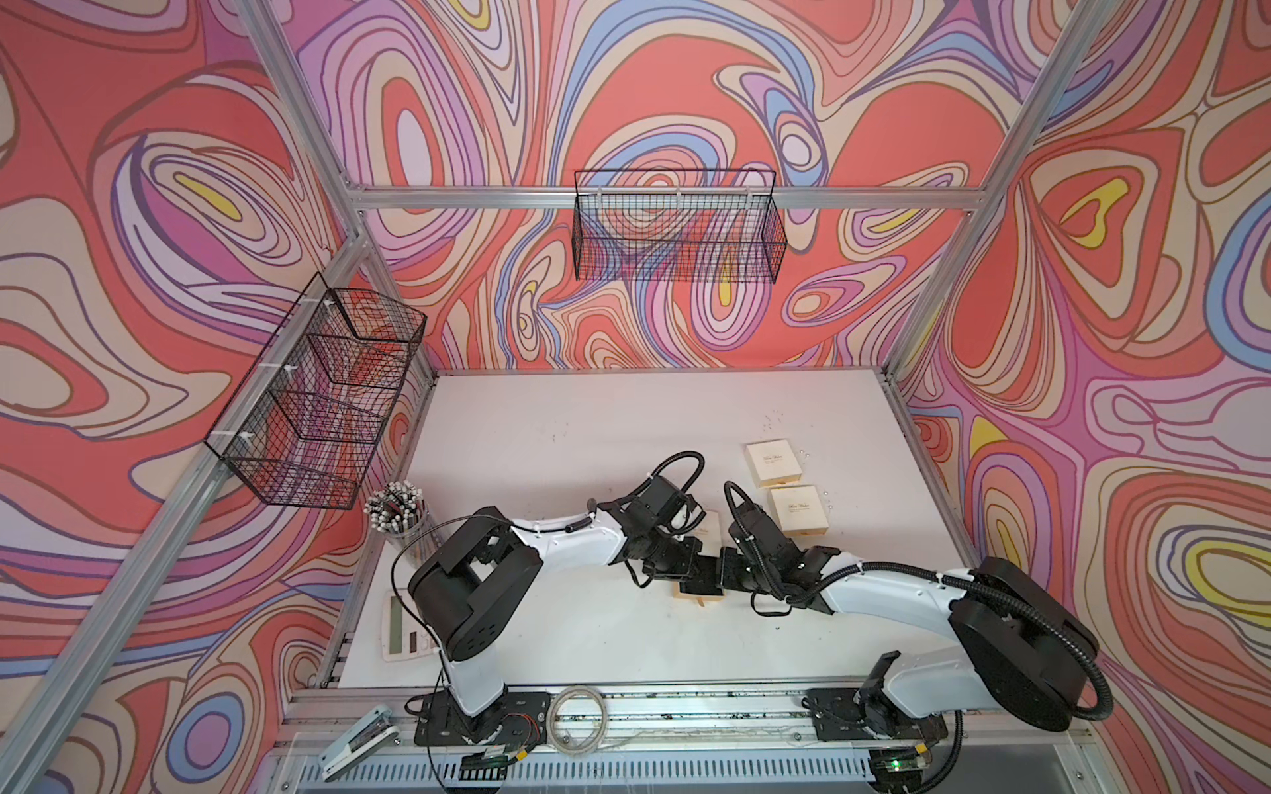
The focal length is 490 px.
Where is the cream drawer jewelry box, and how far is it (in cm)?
(774, 462), 101.6 cm
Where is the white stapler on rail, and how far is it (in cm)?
(378, 730), 71.2 cm
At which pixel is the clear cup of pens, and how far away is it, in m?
(400, 511), 0.775 m
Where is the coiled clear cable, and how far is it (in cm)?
(576, 689), 75.6 cm
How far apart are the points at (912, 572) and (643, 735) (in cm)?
47.3
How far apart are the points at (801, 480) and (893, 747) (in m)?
0.464
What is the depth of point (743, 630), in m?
0.838
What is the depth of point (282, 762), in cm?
71.6
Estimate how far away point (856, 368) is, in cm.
126.5
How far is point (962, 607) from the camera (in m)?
0.461
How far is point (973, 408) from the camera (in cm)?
96.7
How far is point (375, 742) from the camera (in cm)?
70.4
